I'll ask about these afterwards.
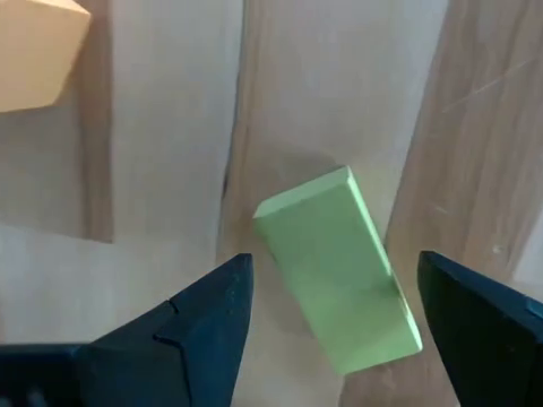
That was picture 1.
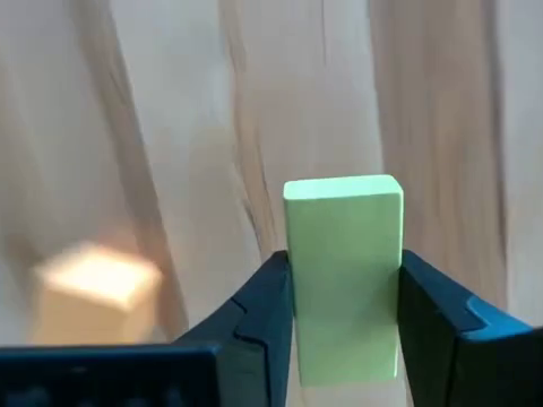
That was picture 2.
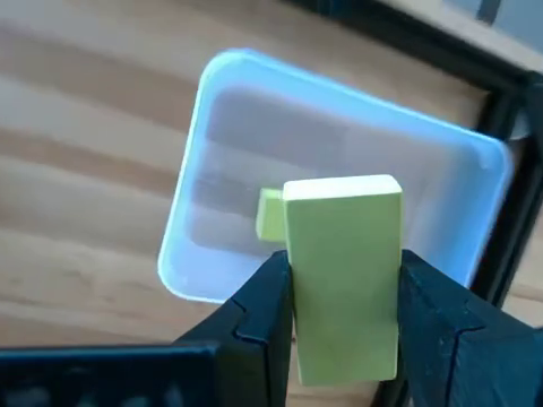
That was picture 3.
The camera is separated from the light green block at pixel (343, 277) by 94 mm.
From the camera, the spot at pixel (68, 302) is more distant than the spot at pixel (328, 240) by 163 mm.
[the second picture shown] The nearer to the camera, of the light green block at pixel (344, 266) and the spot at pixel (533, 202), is the light green block at pixel (344, 266).
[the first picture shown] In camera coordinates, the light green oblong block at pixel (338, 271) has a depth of 103 mm.
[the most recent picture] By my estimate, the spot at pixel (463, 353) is 59 mm from the camera.
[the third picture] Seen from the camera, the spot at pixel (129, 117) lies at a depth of 238 mm.
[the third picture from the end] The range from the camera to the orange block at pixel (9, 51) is 91 mm.
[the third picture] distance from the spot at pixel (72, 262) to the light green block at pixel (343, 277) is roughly 215 mm
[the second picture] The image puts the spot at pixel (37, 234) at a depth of 160 mm.
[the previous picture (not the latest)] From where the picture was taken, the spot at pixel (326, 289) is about 94 mm away.
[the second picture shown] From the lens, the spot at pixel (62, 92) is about 144 mm away.
